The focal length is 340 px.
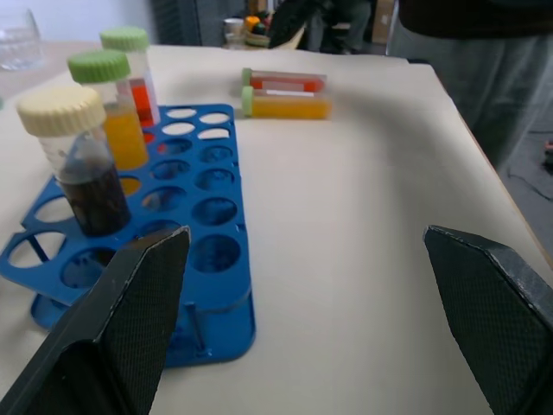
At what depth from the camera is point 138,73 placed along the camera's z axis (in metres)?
0.282

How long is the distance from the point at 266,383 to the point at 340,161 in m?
0.231

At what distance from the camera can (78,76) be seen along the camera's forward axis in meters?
0.206

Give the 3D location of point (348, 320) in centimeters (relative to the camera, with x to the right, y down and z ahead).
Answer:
(4.3, 6.6, 20.2)

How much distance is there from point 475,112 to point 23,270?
0.866 metres

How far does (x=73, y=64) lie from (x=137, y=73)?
0.083 meters

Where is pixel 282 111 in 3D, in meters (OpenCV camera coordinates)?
(0.006, -0.120, 0.421)

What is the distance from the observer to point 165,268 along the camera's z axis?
0.270ft

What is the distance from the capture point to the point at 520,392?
0.204ft

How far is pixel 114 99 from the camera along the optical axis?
222 millimetres

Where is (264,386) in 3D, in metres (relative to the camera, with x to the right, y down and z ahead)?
(-0.006, 0.090, 0.172)

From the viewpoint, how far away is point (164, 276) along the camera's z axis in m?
0.081

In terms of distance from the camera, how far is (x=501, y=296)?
0.067 m

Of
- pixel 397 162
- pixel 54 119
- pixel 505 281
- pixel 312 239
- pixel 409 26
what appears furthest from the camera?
pixel 409 26

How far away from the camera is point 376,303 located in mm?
212

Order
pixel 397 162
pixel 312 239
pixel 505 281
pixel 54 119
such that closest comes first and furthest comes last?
pixel 505 281 < pixel 54 119 < pixel 312 239 < pixel 397 162

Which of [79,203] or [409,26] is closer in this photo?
[79,203]

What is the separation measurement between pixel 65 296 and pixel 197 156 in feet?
0.457

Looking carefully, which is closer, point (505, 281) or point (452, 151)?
point (505, 281)

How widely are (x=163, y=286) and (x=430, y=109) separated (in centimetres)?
46.5

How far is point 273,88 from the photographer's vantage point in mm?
468

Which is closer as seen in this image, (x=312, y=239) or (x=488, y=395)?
(x=488, y=395)
